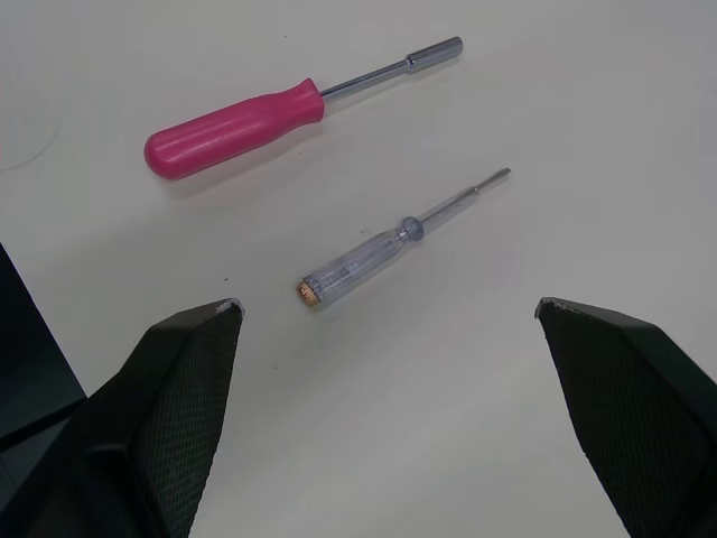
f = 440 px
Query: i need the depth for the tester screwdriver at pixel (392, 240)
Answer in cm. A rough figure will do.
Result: 23 cm
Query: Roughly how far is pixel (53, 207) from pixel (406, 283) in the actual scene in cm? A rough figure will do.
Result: 18 cm
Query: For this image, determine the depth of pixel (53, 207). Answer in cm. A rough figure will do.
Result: 21 cm
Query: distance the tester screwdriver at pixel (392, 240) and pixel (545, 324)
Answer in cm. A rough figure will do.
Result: 14 cm
